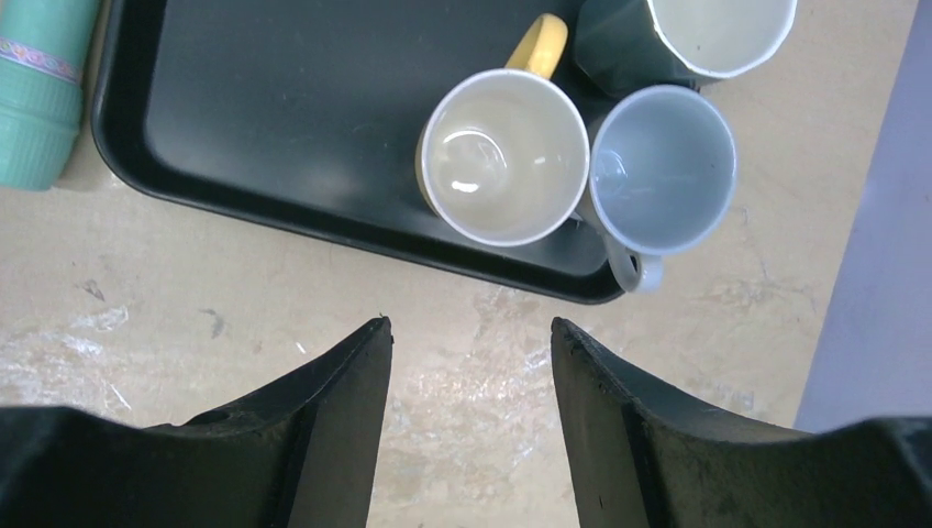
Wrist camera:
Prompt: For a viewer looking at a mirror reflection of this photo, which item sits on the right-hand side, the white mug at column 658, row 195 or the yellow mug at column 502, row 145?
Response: the yellow mug

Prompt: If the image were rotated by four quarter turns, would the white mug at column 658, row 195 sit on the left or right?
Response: right

